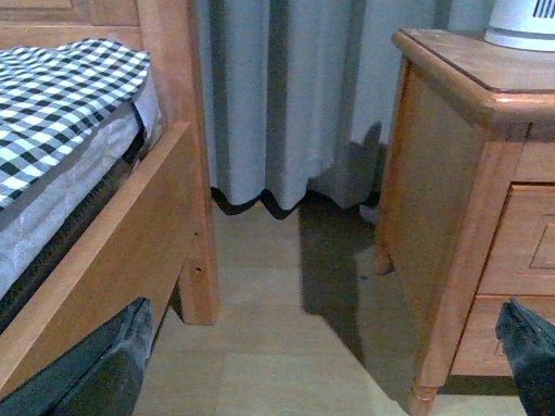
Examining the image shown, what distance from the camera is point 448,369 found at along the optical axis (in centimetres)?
54.9

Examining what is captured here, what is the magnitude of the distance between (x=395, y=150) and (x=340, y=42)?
323 millimetres

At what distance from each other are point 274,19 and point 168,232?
0.572 m

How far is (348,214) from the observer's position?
1140 mm

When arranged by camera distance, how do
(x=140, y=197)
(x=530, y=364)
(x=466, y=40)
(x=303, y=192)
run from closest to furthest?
(x=530, y=364) < (x=140, y=197) < (x=466, y=40) < (x=303, y=192)

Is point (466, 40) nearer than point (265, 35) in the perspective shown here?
Yes

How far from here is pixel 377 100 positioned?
3.053 ft

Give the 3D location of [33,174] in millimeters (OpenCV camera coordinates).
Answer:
(-157, -22, 281)

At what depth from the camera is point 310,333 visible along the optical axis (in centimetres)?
76.3

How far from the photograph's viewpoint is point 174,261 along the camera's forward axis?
19.74 inches

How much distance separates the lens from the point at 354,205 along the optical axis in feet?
3.754

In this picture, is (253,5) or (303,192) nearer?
(253,5)

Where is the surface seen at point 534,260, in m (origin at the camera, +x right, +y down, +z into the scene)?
(0.281, 0.057, 0.463)

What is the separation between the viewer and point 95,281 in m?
0.311

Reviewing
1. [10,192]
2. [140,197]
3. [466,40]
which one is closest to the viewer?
[10,192]

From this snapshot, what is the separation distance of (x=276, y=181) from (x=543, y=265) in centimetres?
68.4

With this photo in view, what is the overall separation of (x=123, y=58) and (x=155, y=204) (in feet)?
0.565

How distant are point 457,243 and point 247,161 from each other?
0.641m

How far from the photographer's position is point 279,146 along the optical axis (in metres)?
1.009

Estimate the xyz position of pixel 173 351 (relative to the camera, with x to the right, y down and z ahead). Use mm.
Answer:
(-177, 244, 729)

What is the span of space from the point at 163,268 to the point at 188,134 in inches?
7.14

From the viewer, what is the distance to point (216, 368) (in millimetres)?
697

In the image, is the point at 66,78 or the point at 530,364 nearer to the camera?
the point at 530,364
